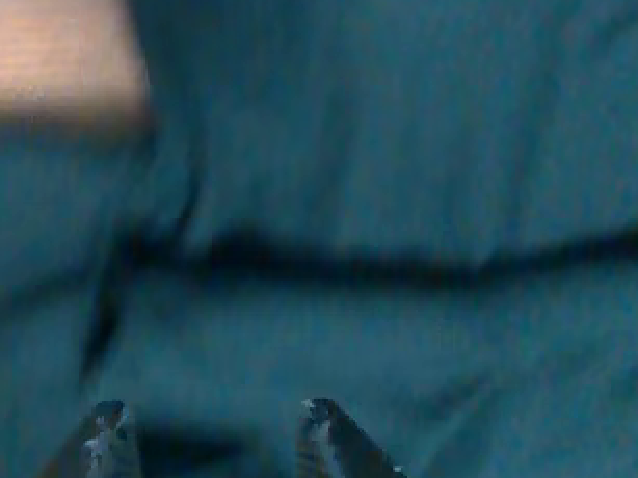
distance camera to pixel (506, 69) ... 13 inches
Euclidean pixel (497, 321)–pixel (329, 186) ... 4 inches
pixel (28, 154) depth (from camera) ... 11 inches
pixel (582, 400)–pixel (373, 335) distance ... 4 inches
